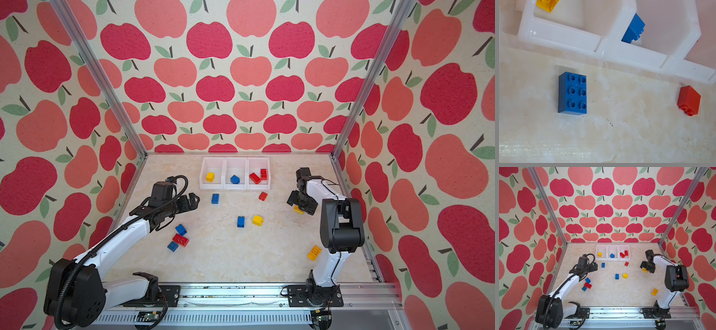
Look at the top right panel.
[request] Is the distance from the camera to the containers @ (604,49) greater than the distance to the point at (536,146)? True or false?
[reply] True
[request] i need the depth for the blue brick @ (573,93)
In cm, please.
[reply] 23.8 cm
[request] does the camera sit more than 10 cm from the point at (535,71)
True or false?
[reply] True
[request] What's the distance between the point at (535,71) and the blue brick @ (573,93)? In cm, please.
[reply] 5.5 cm
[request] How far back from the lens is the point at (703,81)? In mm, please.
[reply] 409 mm
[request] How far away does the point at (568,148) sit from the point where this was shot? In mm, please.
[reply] 238 mm
